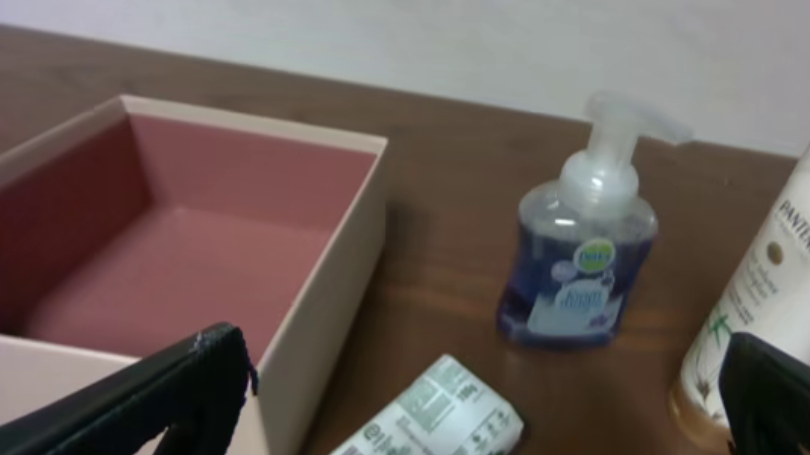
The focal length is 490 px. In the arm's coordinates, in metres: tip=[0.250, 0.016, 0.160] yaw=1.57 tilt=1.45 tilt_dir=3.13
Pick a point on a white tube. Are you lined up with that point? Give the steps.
White tube: pixel (807, 246)
Where the gripper would land if it went straight down: below the image
Gap right in the image ≈ 0.140 m
Gap up in the image ≈ 0.099 m
Image right, in the arm's axes = (cos(yaw), sin(yaw)) = (cos(1.57), sin(1.57)) = (0.001, 1.000)
Image up, in the arm's axes = (-sin(yaw), cos(yaw)) = (-1.000, 0.001)
Move = gap right × image right + gap up × image up = 0.140 × (0.001, 1.000) + 0.099 × (-1.000, 0.001) = (-0.099, 0.140) m
Target = tip + move = (0.250, 0.016) + (-0.099, 0.140) = (0.151, 0.156) m
Distance to move = √((-0.099)² + 0.140²) = 0.171 m
Lined up (within 0.02 m)? 0.171 ≥ 0.02, so no
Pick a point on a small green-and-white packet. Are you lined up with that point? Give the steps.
Small green-and-white packet: pixel (437, 420)
Where the gripper would land if it went straight down: below the image
Gap right in the image ≈ -0.008 m
Gap up in the image ≈ 0.080 m
Image right, in the arm's axes = (cos(yaw), sin(yaw)) = (cos(1.57), sin(1.57)) = (0.001, 1.000)
Image up, in the arm's axes = (-sin(yaw), cos(yaw)) = (-1.000, 0.001)
Move = gap right × image right + gap up × image up = -0.008 × (0.001, 1.000) + 0.080 × (-1.000, 0.001) = (-0.080, -0.008) m
Target = tip + move = (0.250, 0.016) + (-0.080, -0.008) = (0.170, 0.008) m
Distance to move = √((-0.080)² + (-0.008)²) = 0.080 m
Lined up (within 0.02 m)? 0.080 ≥ 0.02, so no
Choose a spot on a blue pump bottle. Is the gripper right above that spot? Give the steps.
Blue pump bottle: pixel (586, 246)
Where the gripper would land if it went straight down: below the image
Gap right in the image ≈ 0.064 m
Gap up in the image ≈ 0.146 m
Image right, in the arm's axes = (cos(yaw), sin(yaw)) = (cos(1.57), sin(1.57)) = (0.001, 1.000)
Image up, in the arm's axes = (-sin(yaw), cos(yaw)) = (-1.000, 0.001)
Move = gap right × image right + gap up × image up = 0.064 × (0.001, 1.000) + 0.146 × (-1.000, 0.001) = (-0.146, 0.064) m
Target = tip + move = (0.250, 0.016) + (-0.146, 0.064) = (0.104, 0.080) m
Distance to move = √((-0.146)² + 0.064²) = 0.159 m
Lined up (within 0.02 m)? 0.159 ≥ 0.02, so no
